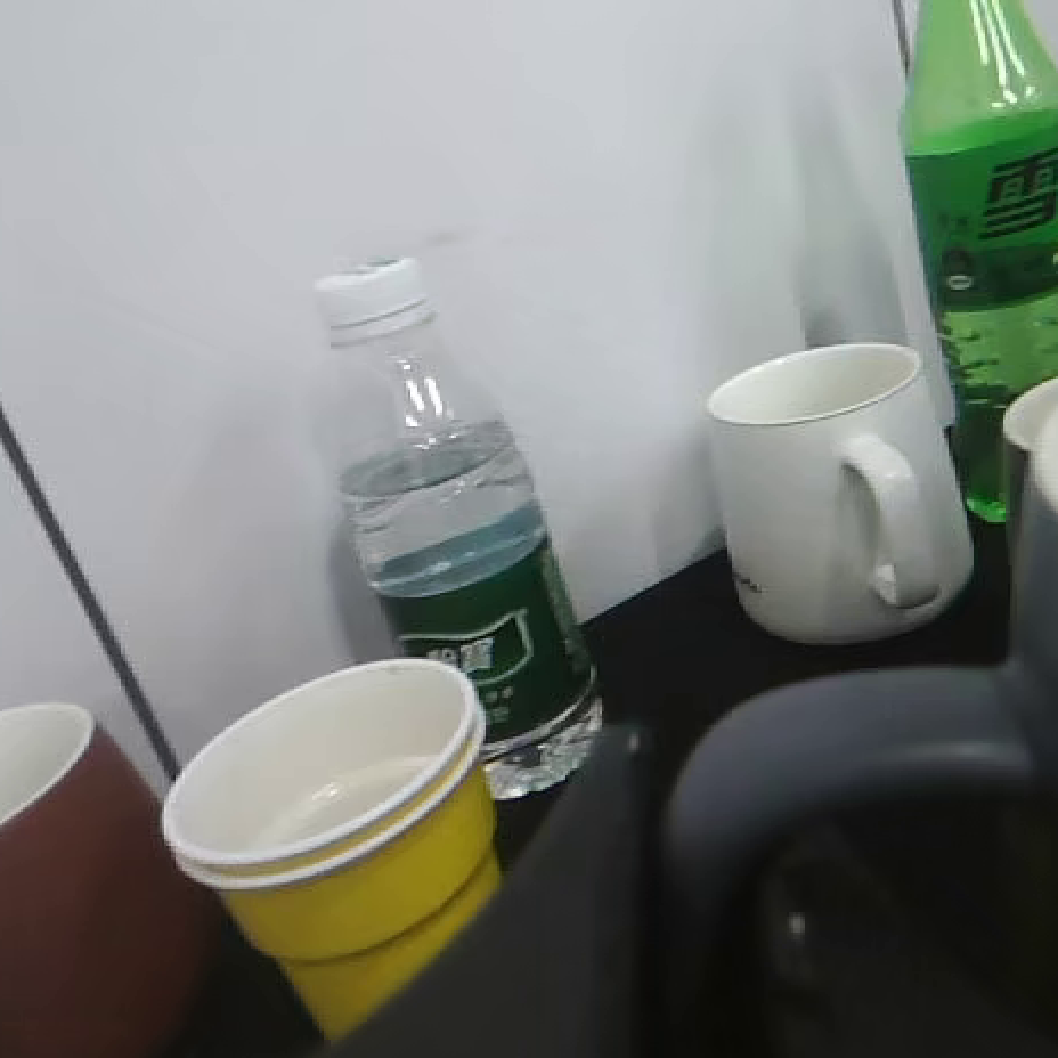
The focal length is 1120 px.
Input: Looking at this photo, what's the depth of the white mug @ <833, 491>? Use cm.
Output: 37.0
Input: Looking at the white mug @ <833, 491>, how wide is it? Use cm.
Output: 8.2
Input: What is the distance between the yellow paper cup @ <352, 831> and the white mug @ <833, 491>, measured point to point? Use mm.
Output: 203
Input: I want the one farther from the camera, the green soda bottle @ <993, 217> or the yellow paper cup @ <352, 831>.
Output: green soda bottle
